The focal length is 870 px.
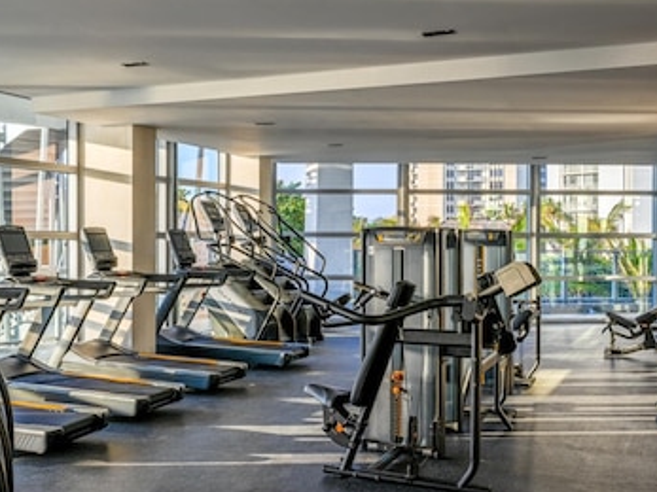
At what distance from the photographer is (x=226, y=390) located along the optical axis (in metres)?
7.35

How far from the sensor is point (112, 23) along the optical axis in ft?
17.4

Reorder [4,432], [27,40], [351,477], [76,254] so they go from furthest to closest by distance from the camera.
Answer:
[76,254] → [27,40] → [351,477] → [4,432]

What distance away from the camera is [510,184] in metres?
14.3

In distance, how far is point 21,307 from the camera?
5.62m

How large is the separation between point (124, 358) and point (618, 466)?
14.5 feet

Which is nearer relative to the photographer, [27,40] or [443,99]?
[27,40]

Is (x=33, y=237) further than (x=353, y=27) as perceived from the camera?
Yes

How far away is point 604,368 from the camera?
356 inches

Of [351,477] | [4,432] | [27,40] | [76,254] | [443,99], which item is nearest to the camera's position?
[4,432]

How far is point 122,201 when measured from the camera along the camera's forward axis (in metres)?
9.24

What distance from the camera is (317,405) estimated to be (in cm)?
676

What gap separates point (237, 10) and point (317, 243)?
9.05m

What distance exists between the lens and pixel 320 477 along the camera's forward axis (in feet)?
15.3

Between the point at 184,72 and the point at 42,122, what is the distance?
2.51m

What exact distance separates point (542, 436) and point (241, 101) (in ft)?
12.2

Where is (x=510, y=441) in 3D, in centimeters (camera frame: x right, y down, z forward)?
(116, 126, 563)

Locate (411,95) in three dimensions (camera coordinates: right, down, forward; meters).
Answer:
(0.68, -1.24, 7.24)

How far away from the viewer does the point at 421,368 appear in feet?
17.6

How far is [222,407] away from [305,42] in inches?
110

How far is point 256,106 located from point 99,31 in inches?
96.5

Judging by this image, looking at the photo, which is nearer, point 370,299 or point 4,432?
point 4,432

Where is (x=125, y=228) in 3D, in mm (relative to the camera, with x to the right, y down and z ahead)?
(-2183, -194, 9189)
